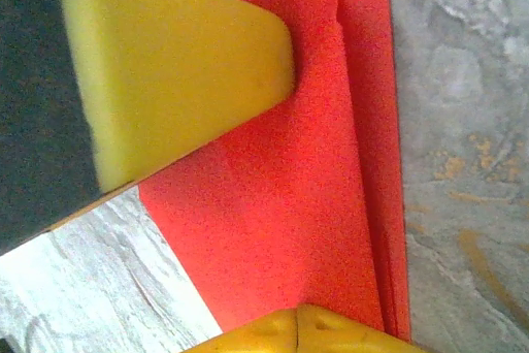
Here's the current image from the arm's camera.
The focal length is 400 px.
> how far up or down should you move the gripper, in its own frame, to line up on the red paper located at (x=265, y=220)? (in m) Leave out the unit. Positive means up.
0.022
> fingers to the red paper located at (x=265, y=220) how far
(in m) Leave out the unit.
0.026
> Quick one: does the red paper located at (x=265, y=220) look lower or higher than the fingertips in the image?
higher
